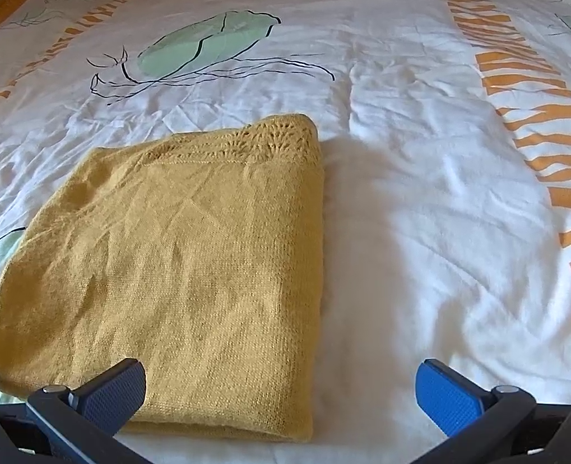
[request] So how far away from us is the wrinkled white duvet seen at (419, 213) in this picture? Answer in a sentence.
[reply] In this image, the depth of the wrinkled white duvet seen at (419, 213) is roughly 9.8 inches.
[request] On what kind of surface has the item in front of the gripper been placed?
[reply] A wrinkled white patterned bed covering
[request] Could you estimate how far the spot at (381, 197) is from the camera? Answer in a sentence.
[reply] The spot at (381, 197) appears at a camera distance of 10.4 inches.
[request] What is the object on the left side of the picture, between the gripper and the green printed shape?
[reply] It is a folded piece of mustard-yellow fabric.
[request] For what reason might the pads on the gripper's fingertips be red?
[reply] The fingertip pads are blue, not red.
